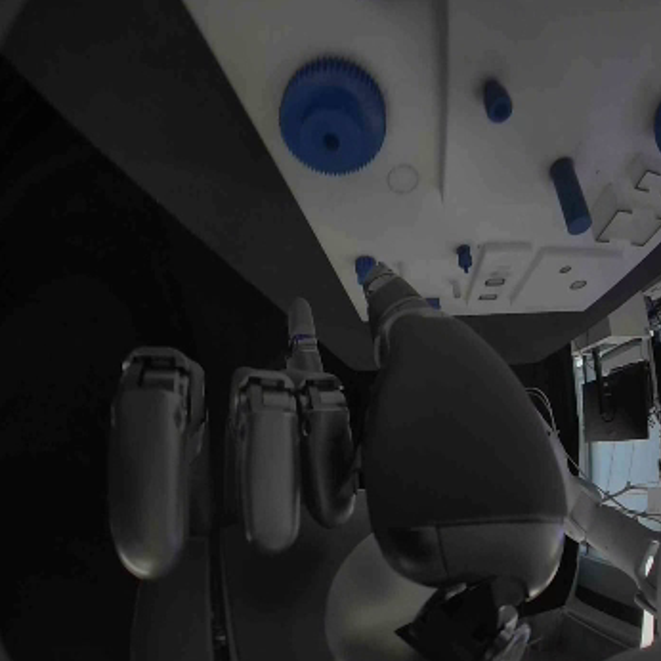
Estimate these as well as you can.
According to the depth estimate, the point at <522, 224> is 7 inches from the camera.
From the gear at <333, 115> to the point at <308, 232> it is 5 inches.
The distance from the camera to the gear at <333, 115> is 4 inches.
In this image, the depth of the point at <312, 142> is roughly 5 inches.
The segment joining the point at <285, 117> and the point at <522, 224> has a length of 8 inches.
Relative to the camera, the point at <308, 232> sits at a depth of 9 inches.
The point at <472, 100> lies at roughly 4 inches from the camera.
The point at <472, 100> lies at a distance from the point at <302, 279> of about 10 inches.
